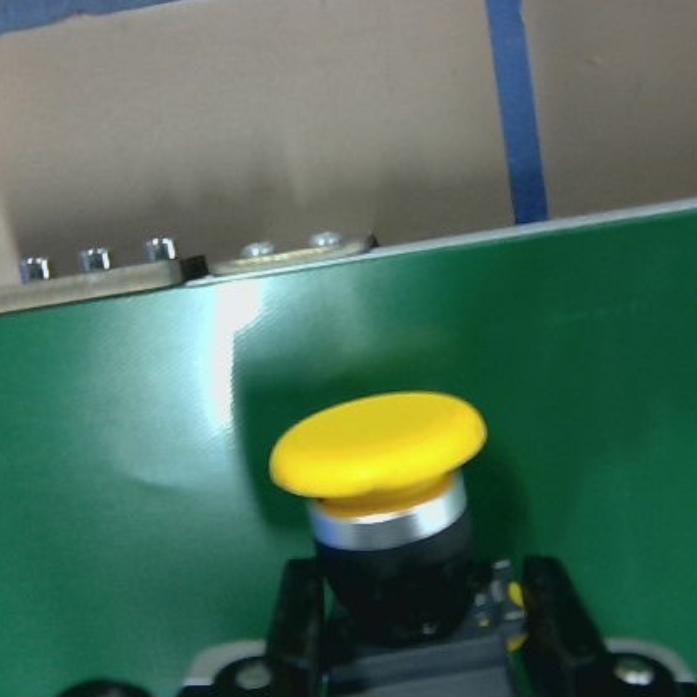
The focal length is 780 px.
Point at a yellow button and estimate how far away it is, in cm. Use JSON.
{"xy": [387, 447], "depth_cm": 13.7}
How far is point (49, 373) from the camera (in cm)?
17.2
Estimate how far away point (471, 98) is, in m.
0.225
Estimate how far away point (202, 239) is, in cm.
23.4
